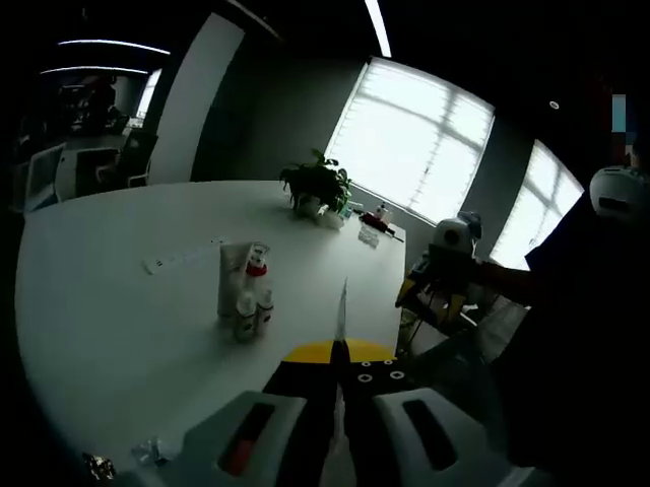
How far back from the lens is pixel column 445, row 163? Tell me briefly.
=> Close to 2.12 meters.
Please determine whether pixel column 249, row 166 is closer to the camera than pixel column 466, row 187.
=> no
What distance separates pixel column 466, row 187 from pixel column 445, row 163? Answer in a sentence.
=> It's about 0.37 meters.
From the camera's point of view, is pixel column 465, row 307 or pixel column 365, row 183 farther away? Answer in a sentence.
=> I think pixel column 365, row 183.
